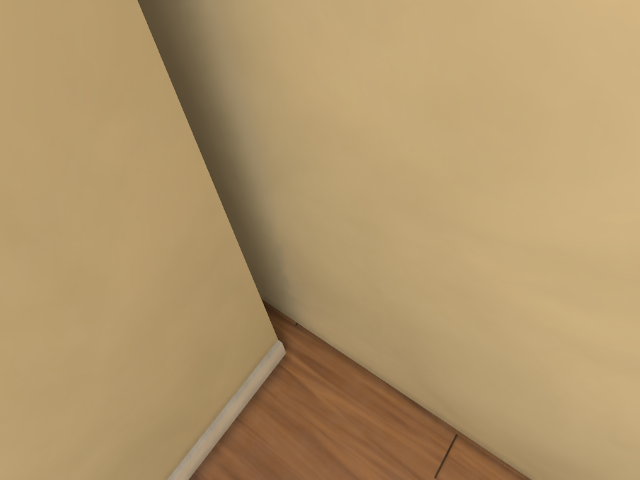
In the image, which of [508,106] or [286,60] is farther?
[286,60]

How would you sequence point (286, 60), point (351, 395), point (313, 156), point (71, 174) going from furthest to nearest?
point (351, 395)
point (313, 156)
point (286, 60)
point (71, 174)

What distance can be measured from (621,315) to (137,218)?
0.624 m

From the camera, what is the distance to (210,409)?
1.082m

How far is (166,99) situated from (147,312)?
0.352m

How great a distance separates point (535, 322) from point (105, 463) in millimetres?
805

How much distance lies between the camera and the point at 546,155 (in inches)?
15.70

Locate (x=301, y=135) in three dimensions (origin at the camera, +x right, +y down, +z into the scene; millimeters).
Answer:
(-27, -154, 616)

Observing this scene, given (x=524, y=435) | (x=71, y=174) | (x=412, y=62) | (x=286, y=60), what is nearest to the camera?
(x=412, y=62)

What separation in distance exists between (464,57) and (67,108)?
0.399 metres

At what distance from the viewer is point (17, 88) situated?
1.285 feet

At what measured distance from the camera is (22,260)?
0.474m

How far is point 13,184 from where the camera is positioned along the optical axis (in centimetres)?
42.8

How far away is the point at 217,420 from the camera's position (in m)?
1.134

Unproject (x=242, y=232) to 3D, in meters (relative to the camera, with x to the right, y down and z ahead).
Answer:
(-0.198, -0.019, 1.071)

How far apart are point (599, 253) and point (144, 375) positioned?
2.424ft

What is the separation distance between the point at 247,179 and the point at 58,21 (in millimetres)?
457

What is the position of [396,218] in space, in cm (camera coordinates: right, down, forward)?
(11.3, -3.2, 62.0)

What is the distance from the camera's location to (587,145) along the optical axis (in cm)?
36.8

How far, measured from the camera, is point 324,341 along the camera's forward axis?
1.332 metres

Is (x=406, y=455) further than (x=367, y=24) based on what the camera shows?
Yes

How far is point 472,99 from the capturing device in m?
0.404
